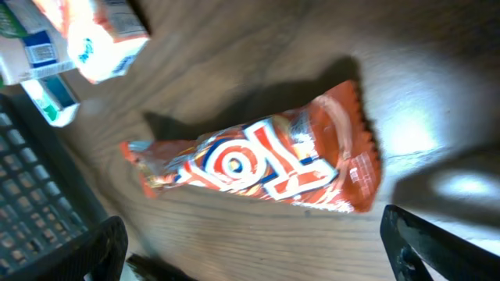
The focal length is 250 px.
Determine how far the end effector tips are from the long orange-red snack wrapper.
around 1.3 inches
